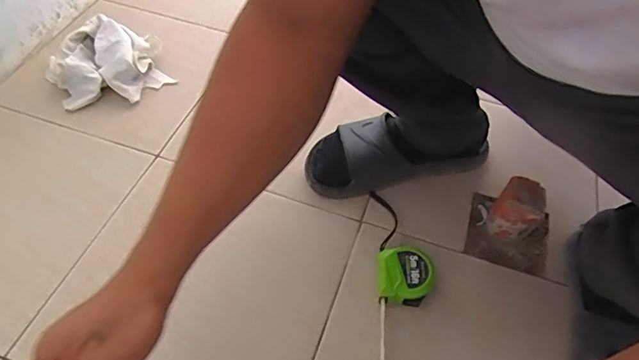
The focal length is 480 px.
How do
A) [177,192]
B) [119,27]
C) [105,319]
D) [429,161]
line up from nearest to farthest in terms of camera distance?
[105,319] → [177,192] → [429,161] → [119,27]

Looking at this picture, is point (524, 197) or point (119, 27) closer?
point (524, 197)

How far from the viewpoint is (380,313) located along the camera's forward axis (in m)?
0.54

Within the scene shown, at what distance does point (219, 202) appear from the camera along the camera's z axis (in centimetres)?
38.3

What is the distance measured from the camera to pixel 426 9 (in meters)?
0.45

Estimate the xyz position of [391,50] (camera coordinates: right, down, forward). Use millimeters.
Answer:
(78, -140, 524)

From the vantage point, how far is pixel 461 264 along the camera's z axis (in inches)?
23.58

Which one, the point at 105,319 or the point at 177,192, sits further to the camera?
the point at 177,192

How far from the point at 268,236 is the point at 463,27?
331mm

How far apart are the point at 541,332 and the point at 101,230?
1.760 ft

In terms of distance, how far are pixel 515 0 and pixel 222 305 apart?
1.370 ft

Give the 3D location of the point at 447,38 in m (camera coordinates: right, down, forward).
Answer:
(0.122, -0.135, 0.463)

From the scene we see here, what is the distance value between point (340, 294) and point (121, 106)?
0.44 metres

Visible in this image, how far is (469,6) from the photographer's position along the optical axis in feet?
1.29

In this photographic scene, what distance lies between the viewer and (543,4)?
10.60 inches

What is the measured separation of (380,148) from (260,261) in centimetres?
21.5

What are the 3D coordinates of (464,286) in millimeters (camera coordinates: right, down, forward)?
(175, 128, 584)

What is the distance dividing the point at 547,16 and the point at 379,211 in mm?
389

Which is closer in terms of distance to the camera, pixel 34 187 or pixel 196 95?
pixel 34 187

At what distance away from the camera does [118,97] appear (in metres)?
0.73

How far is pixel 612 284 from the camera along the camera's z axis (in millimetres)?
482

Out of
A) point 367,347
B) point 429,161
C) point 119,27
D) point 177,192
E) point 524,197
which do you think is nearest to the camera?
point 177,192

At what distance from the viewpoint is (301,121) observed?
39.8 cm
